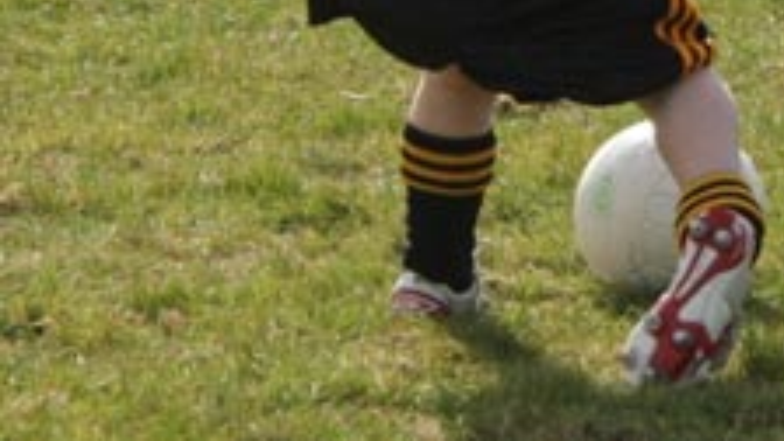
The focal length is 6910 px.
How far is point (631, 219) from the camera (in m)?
10.273
